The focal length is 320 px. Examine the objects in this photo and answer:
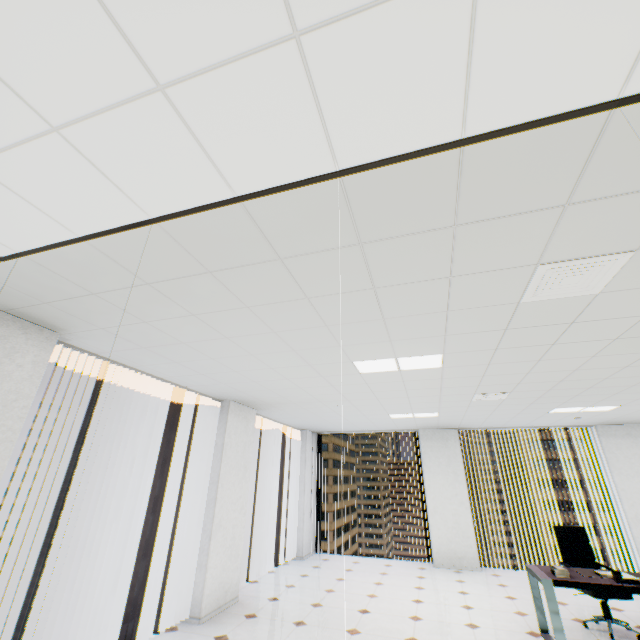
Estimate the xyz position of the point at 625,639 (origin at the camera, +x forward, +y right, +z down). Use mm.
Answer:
(4098, 3912, 4091)

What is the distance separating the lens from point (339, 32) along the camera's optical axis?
956 mm

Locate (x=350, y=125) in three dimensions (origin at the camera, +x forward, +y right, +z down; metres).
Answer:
(1.21, 0.12, -0.73)

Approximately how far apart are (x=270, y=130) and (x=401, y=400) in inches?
196

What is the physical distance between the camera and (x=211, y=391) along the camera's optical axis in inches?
200

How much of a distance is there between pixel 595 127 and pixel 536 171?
0.22 m

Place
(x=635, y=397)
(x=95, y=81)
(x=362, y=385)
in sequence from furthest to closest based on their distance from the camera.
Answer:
1. (x=635, y=397)
2. (x=362, y=385)
3. (x=95, y=81)

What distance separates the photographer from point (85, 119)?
1.20 meters

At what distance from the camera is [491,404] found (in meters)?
5.64

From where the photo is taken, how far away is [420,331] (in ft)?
9.48

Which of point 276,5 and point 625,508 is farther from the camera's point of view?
point 625,508

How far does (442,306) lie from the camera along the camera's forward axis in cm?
246

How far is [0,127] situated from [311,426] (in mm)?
8109

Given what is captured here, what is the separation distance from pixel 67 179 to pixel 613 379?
582cm

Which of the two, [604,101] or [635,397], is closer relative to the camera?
[604,101]

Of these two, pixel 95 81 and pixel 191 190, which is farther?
pixel 191 190

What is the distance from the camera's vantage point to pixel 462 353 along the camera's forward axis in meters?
3.38

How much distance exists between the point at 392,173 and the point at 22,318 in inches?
129

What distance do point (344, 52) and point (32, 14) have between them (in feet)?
3.00

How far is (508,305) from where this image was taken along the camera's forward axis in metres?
2.43

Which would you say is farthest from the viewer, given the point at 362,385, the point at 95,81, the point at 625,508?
the point at 625,508

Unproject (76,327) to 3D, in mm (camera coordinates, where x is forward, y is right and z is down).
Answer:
(2926, -2226, 69)

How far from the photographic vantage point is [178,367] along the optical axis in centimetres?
397
